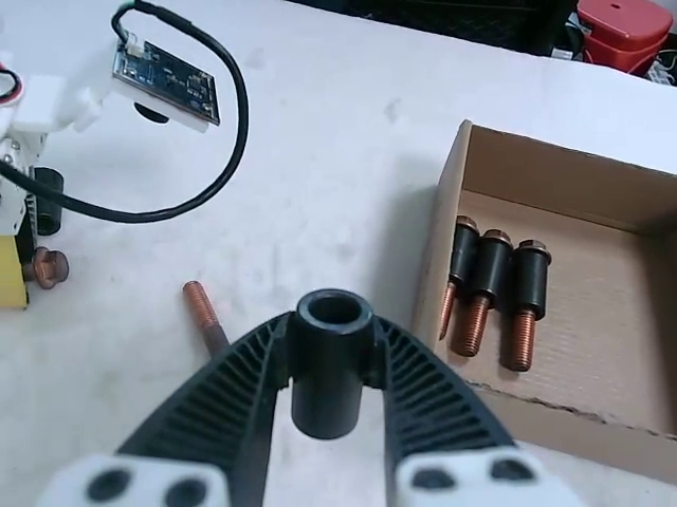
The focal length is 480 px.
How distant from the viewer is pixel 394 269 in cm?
26.2

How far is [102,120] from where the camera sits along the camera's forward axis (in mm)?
308

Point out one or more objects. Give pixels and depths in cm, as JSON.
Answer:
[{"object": "upright sleeve", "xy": [330, 370], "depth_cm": 12.0}, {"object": "red container", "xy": [624, 32], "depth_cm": 107.0}]

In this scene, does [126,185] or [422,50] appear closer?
[126,185]

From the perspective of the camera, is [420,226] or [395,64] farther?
[395,64]

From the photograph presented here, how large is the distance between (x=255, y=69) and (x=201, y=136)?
3.33 inches

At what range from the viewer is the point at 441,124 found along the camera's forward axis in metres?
0.34

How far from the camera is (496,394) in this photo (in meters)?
0.17

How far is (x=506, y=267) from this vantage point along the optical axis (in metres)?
0.25

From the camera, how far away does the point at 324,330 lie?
115 mm

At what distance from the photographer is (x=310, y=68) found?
1.206 feet

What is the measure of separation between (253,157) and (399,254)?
11.3 centimetres

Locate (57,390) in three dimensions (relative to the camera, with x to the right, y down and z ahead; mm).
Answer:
(-124, 58, 204)

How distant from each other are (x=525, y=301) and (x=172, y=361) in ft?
0.56

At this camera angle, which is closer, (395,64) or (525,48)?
(395,64)

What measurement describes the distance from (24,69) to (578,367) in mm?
398

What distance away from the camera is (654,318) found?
0.26 meters

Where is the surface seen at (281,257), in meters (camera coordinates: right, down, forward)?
(-0.036, 0.002, 0.258)
